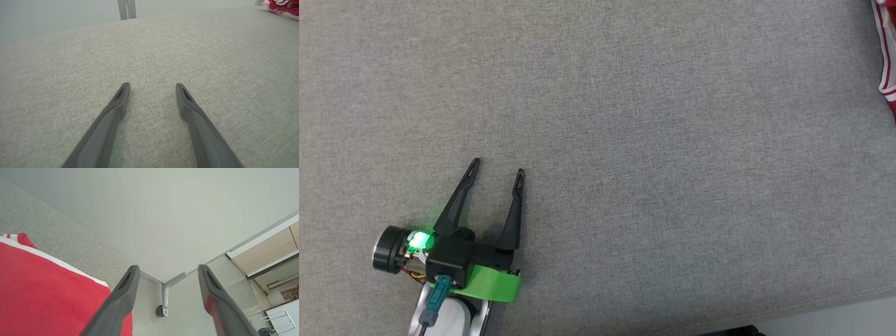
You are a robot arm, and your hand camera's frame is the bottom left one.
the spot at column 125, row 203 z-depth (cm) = 57.6
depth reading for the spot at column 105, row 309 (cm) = 7.7
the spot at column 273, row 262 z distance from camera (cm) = 306.9
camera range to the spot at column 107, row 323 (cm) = 7.1
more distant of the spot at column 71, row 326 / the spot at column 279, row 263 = spot at column 279, row 263
